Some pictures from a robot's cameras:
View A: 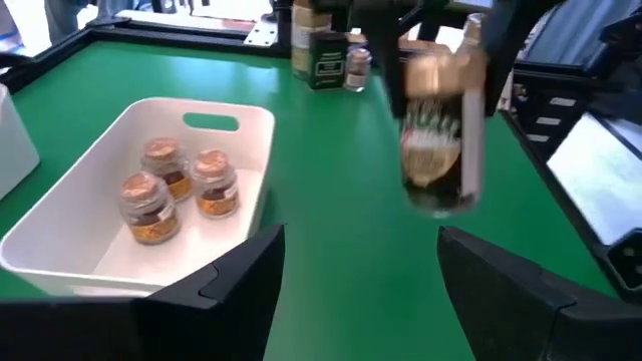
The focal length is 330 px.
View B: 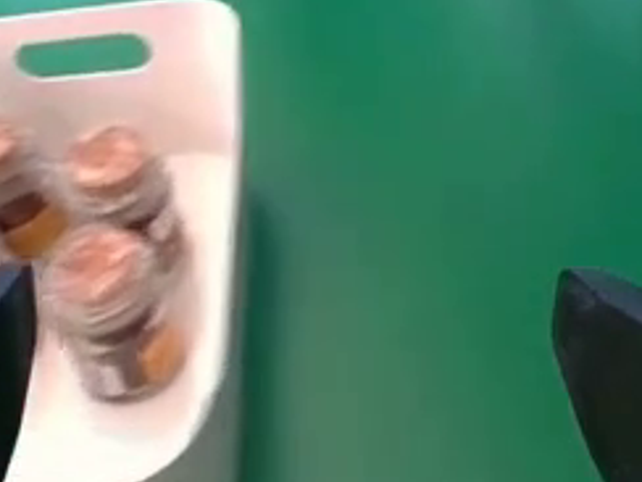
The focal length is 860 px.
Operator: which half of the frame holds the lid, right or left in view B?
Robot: left
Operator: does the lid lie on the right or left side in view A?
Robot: left
